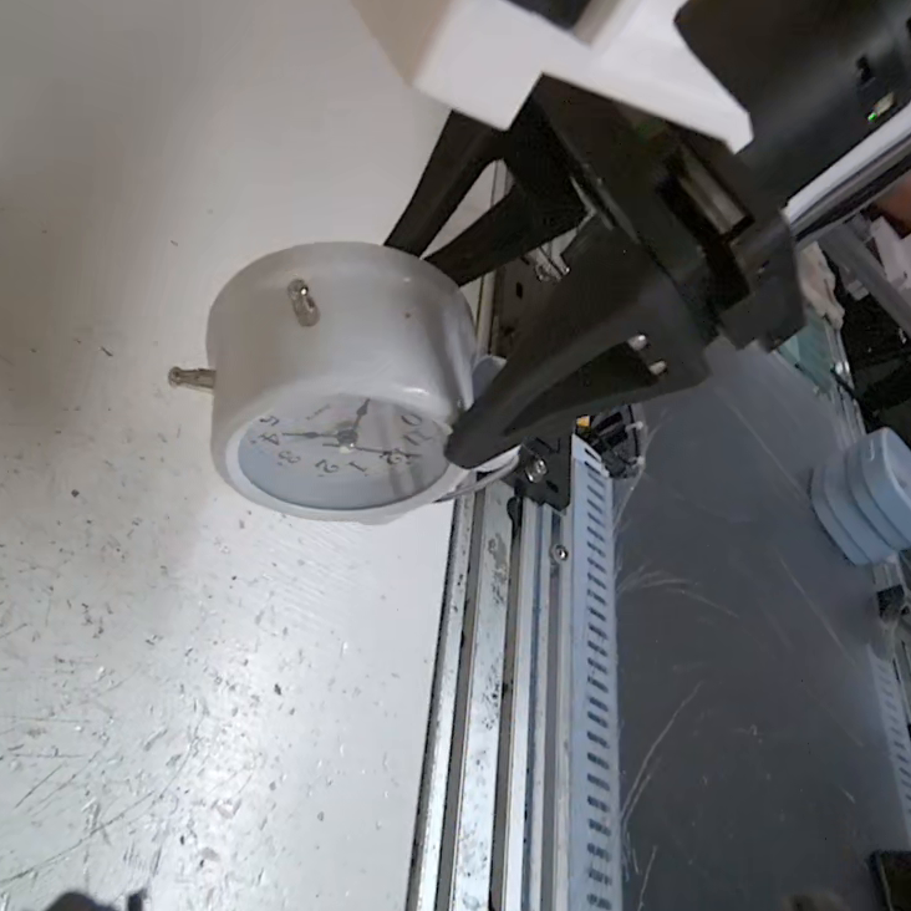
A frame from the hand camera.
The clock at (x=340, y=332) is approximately 7.5 cm in width.
